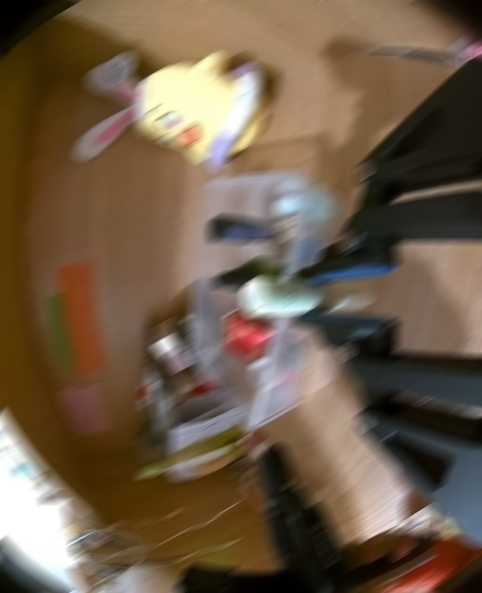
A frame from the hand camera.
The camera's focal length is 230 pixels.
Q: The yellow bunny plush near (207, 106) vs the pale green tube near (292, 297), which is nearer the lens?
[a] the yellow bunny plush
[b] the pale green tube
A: [b]
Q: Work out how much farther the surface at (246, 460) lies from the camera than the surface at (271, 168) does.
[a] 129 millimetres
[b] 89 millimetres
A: [a]
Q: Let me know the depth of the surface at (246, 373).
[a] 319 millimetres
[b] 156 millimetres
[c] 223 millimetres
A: [a]
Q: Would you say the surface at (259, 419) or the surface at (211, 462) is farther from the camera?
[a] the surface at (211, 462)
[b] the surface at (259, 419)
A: [a]
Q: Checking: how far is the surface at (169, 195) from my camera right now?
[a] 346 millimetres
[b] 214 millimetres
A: [a]
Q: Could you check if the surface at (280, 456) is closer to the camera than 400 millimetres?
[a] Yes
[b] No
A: [a]
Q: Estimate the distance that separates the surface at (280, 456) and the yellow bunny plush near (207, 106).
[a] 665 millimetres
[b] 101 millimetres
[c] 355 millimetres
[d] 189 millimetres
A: [c]
